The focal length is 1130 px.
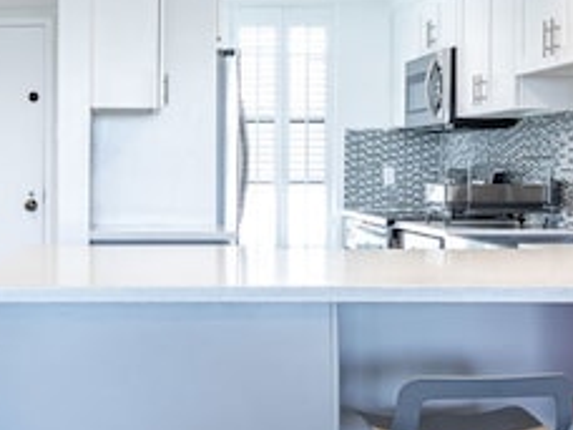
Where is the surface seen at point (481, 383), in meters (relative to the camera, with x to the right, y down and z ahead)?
(0.37, 0.32, 2.10)

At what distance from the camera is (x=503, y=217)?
573 cm

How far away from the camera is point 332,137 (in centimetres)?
713

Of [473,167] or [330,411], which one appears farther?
[473,167]

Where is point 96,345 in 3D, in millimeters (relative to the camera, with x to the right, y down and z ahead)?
(-418, 289, 2490)

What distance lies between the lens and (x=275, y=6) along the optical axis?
7081 millimetres

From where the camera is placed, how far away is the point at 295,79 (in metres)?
7.13

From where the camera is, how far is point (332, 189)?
7159 millimetres

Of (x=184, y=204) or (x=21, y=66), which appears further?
(x=21, y=66)

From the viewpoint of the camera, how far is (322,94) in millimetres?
7135

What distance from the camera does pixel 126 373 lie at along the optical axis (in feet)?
8.18

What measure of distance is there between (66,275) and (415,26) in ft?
14.2

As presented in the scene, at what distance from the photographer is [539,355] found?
2738 millimetres

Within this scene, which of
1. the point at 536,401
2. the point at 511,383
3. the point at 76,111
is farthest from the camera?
the point at 76,111

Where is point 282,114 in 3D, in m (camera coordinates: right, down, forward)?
(-0.02, -0.63, 7.14)

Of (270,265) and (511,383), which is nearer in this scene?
(511,383)

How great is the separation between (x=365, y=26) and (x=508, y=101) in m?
2.07

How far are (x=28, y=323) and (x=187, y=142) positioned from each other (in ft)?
9.40

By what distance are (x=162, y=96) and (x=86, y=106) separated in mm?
327

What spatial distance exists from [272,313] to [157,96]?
2625mm

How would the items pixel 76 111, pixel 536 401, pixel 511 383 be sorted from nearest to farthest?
pixel 511 383 → pixel 536 401 → pixel 76 111

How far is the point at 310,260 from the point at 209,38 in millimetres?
2483

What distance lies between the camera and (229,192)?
207 inches
